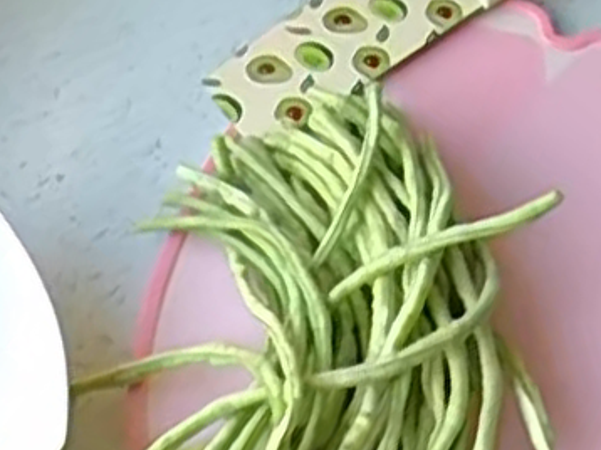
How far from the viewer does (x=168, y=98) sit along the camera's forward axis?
23.83 inches

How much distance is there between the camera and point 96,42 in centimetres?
62.8

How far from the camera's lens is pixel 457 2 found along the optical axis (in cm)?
61.3

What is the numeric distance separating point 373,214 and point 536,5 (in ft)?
0.63

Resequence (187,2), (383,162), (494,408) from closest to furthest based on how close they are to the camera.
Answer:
(494,408) → (383,162) → (187,2)

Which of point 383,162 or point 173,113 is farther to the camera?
point 173,113

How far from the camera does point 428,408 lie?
467 millimetres

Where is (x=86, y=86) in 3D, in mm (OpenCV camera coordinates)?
(-121, -78, 610)

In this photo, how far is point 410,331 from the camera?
462 mm

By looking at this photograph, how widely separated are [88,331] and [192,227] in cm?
7.1

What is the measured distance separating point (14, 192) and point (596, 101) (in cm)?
31.5

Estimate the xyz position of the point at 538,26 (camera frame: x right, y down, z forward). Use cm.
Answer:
(13.6, -11.4, 59.9)

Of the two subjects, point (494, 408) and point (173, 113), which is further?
point (173, 113)

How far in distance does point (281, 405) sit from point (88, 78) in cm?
25.9

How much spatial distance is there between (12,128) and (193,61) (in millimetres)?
108

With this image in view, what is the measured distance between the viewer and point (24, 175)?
0.58 metres

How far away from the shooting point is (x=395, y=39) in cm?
59.9

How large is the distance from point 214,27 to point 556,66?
0.20 metres

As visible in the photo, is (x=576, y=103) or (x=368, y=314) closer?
(x=368, y=314)

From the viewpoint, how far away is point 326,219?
20.54 inches

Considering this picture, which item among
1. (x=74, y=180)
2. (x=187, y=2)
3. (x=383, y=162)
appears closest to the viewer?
(x=383, y=162)

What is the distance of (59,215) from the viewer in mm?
563

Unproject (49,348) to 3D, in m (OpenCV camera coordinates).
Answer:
(-0.107, 0.053, 0.470)
